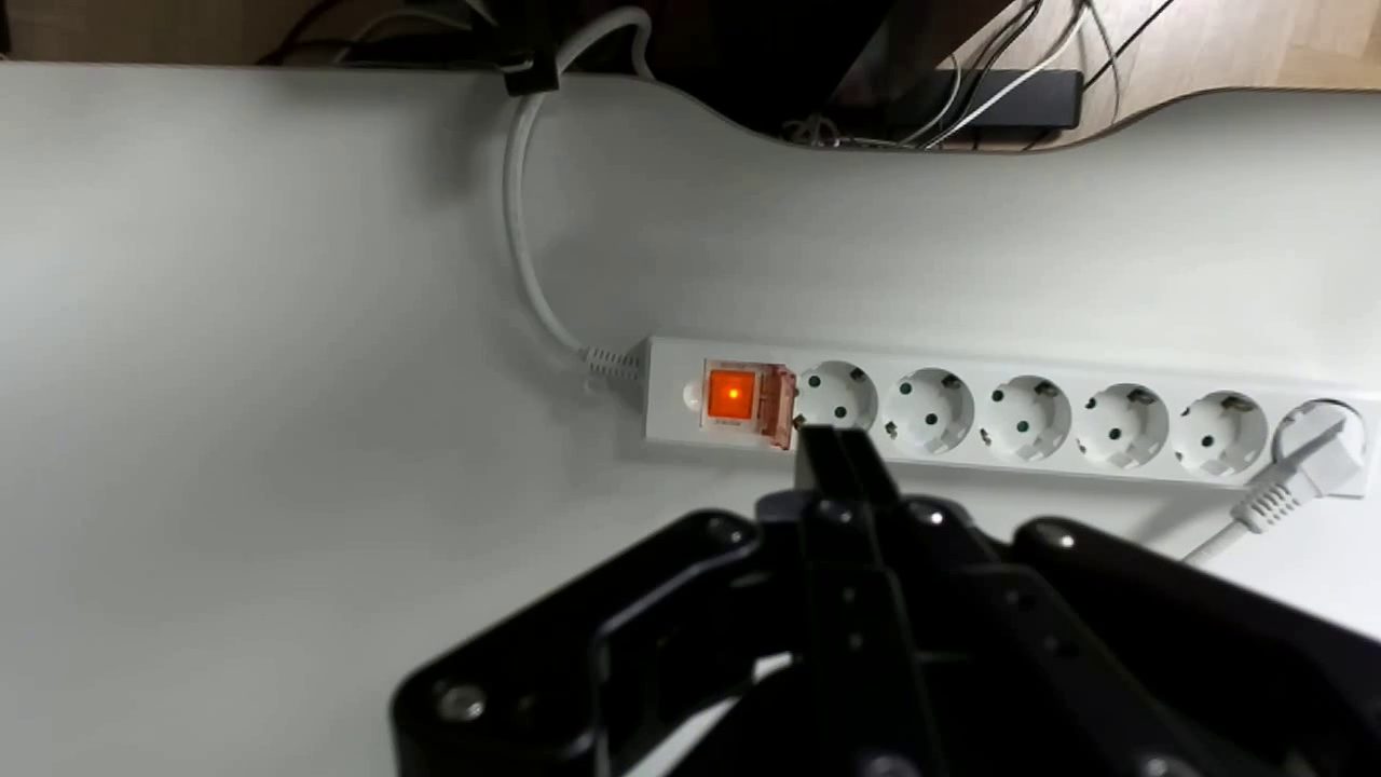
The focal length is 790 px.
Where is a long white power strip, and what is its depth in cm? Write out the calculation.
Pixel: (1095, 422)
Opposite edges: (1007, 468), (1015, 362)
Size in the image = sqrt((1015 - 1007)**2 + (468 - 362)**2) = 106 px
Real size ~ 4.9 cm
Distance from the camera = focal length * real size / size in the image = 790 * 4.9 / 106 = 36.5 cm
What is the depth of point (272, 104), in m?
0.372
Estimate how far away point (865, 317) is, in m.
0.380
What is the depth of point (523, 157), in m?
0.367
